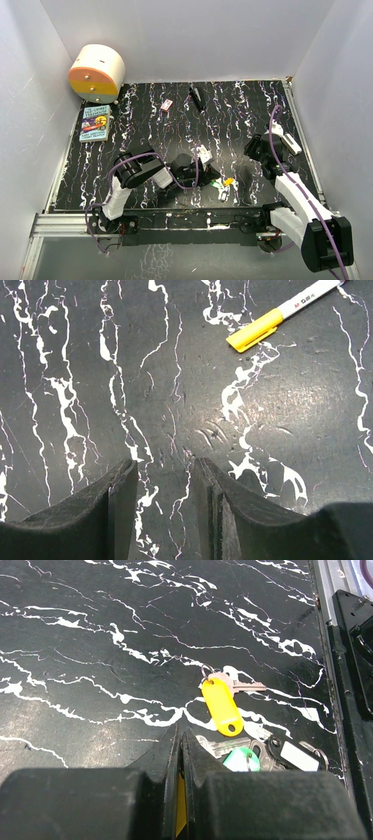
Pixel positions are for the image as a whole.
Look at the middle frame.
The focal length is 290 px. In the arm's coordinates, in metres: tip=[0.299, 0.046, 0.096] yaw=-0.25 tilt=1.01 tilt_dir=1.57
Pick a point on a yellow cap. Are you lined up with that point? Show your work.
Yellow cap: pixel (257, 329)
Where the gripper would land if lowered straight down: (197, 455)
Error right in the picture ≈ 0.050 m
Error up in the picture ≈ 0.092 m
Picture right, in the arm's axes = (cos(yaw), sin(yaw)) = (cos(-0.25), sin(-0.25)) = (0.969, -0.247)
Picture up, in the arm's axes = (-sin(yaw), cos(yaw)) = (0.247, 0.969)
Move = error right × picture right + error up × picture up = 0.050 × (0.969, -0.247) + 0.092 × (0.247, 0.969) = (0.071, 0.077) m
Goal = tip + move = (0.299, 0.046) + (0.071, 0.077) = (0.370, 0.123) m
Length of the move = √(0.071² + 0.077²) = 0.105 m
Lined up (within 0.02 m)? 0.105 ≥ 0.02, so no
